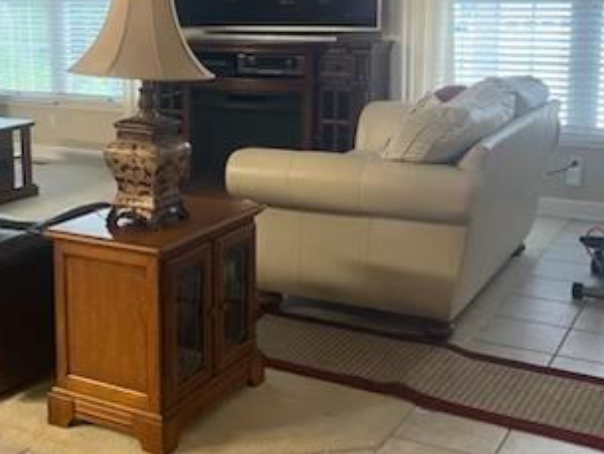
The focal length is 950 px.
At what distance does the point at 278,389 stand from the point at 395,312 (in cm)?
68

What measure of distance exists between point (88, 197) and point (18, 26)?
2.06 m

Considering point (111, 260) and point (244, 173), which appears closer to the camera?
point (111, 260)

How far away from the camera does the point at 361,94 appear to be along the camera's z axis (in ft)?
18.0

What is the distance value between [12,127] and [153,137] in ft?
10.1

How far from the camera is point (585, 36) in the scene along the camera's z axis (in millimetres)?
5347

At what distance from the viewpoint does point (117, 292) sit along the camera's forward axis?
2.69m

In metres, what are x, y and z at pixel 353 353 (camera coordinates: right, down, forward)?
(0.18, 0.45, 3.49)

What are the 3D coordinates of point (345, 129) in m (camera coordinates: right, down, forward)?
(0.25, -0.57, 5.58)

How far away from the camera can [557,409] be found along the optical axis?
10.3 ft

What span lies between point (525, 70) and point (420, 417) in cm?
300

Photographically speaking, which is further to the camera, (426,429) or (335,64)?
(335,64)

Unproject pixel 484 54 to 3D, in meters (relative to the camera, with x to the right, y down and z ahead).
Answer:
(1.05, -1.00, 5.57)

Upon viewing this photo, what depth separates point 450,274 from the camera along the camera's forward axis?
348 centimetres

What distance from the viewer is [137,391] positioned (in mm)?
2746

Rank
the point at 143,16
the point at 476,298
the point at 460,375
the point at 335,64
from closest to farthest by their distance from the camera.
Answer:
1. the point at 143,16
2. the point at 460,375
3. the point at 476,298
4. the point at 335,64

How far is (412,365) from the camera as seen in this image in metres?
3.42

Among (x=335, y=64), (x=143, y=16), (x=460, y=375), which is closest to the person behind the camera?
(x=143, y=16)

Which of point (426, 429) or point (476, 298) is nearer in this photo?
point (426, 429)

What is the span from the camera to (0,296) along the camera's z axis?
2.83 m

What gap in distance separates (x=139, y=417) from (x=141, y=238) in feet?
1.71

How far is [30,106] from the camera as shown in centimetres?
704

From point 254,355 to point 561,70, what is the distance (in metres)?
3.05
